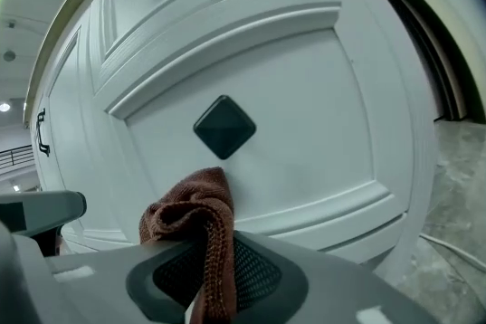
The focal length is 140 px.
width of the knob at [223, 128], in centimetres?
about 3.0 cm

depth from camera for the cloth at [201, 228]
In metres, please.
about 0.095 m

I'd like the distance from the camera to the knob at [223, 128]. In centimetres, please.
about 7.9 cm

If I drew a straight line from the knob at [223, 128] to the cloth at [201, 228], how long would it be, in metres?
about 0.073 m

